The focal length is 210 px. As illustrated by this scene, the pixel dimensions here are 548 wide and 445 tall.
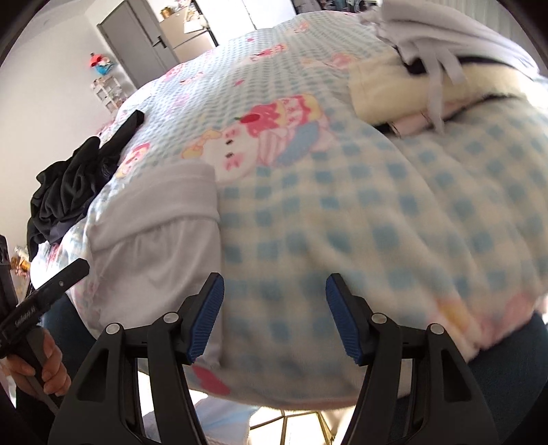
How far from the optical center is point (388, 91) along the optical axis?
0.159 meters

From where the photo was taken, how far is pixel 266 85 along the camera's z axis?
0.359 meters

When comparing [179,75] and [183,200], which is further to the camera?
[179,75]

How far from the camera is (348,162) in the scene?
0.516 ft

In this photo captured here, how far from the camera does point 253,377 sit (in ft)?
0.393

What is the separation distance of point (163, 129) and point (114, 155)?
18.8 centimetres

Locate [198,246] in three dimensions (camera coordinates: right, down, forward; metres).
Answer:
(-0.053, 0.015, 0.144)

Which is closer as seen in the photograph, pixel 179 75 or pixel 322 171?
pixel 322 171

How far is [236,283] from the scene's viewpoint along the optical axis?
0.150 metres

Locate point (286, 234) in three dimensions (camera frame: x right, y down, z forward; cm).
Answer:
(0.9, 0.7, 14.6)

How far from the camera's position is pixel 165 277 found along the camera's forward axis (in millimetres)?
145

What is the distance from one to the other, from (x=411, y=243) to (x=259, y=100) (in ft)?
1.087

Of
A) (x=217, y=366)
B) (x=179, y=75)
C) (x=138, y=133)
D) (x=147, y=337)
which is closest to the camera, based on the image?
(x=147, y=337)

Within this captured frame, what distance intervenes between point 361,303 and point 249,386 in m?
0.106

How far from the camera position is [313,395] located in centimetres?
10.4

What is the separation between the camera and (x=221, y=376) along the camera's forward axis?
126 mm

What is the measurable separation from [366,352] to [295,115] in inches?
10.48
